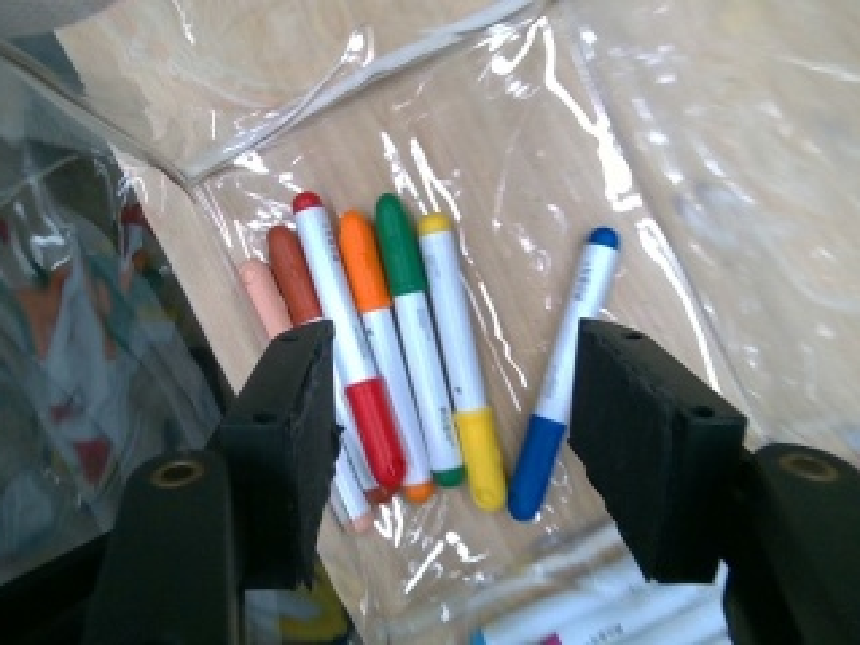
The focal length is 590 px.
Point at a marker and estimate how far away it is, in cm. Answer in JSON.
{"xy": [549, 417], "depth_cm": 25.6}
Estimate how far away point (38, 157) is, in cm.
32.6
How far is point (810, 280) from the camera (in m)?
0.27
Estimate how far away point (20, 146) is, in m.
0.33
